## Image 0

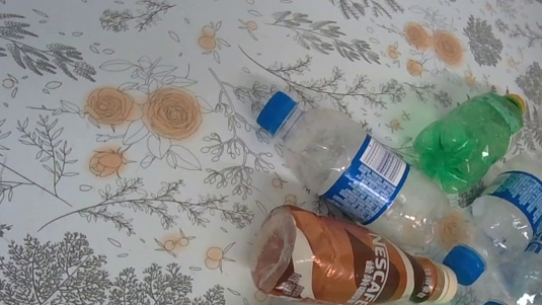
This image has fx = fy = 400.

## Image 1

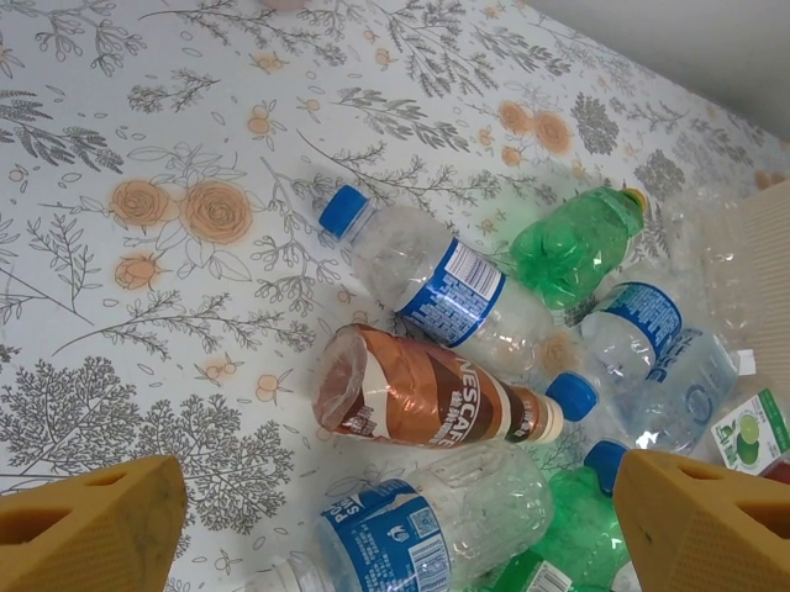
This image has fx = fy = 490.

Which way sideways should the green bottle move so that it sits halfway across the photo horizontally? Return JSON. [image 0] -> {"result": "left"}
